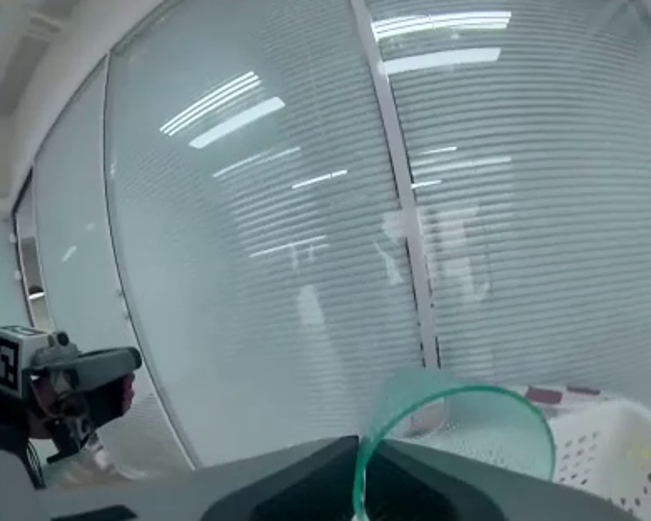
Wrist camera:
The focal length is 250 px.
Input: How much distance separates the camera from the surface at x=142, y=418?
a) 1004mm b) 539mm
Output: a
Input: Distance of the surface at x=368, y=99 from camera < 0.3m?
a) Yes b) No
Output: b
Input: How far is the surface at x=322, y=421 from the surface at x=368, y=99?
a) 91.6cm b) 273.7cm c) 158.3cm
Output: a
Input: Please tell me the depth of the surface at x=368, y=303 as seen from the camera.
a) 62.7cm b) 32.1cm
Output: a
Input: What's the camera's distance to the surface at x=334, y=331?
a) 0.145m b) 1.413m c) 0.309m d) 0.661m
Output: d
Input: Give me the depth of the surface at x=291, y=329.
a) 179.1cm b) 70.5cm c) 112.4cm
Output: b
